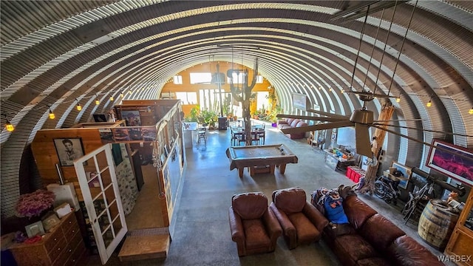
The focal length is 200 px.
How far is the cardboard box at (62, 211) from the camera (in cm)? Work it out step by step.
Opposite edges: (56, 214), (70, 205)
Physical size ≈ 30.4 cm
Size in the image = √((70 - 56)² + (214 - 205)²) = 17 px
Distance = focal length · physical size / size in the image = 200 · 30.4 / 17 = 357.6 cm
